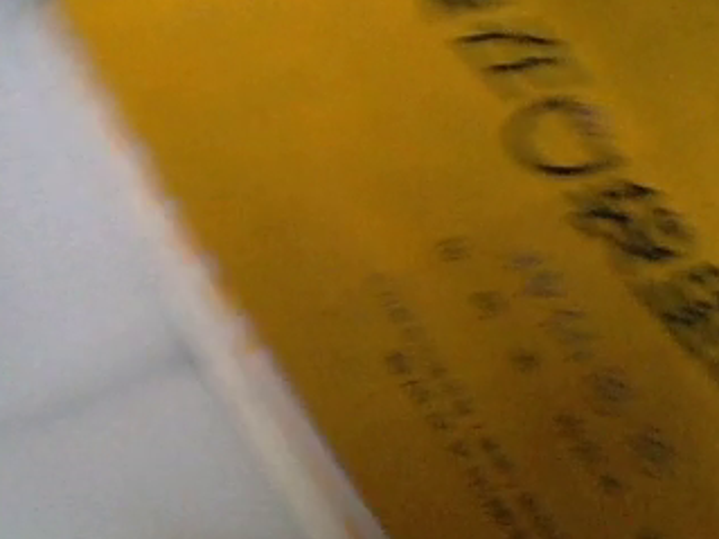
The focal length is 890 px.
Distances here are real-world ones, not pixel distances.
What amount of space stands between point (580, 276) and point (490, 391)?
0.021 meters

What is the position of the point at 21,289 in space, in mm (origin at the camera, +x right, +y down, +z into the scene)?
(-48, 3, 124)

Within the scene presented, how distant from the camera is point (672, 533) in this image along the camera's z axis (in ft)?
0.345

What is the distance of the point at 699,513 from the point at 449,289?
0.040m

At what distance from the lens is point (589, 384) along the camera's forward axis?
11.0 centimetres

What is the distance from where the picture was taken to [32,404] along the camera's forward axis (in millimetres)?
121

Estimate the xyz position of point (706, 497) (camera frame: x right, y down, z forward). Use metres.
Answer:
(0.042, 0.028, 0.108)

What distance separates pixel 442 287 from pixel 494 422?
1.8cm

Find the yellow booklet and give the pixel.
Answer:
(638,228)

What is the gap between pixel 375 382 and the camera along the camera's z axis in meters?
0.104

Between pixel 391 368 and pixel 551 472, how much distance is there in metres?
0.022

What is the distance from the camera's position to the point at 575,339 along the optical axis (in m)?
0.112

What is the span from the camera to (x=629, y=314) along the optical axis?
0.377ft

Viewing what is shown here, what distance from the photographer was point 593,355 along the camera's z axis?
0.365 feet

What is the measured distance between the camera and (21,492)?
0.382 ft
